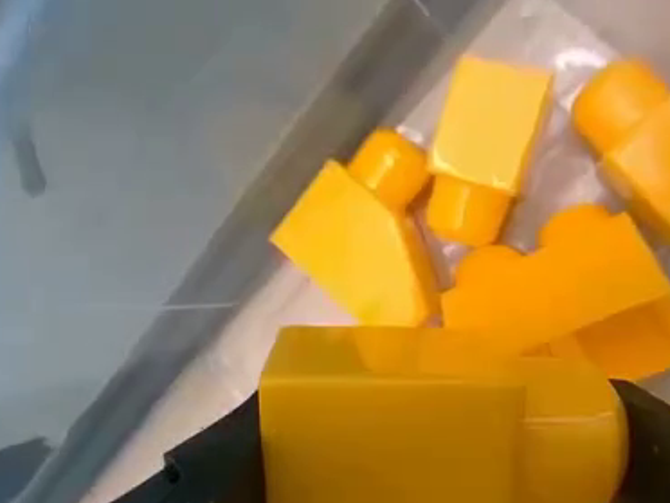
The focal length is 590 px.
Which side should I shove the yellow block at pixel x=497, y=103 from, right or left, so it slides out of the frame across the closer side edge?
Left

Of two statements, 'the yellow block at pixel x=497, y=103 is left of the centre' and 'the yellow block at pixel x=497, y=103 is right of the centre', which is false, the second or the first?
The first

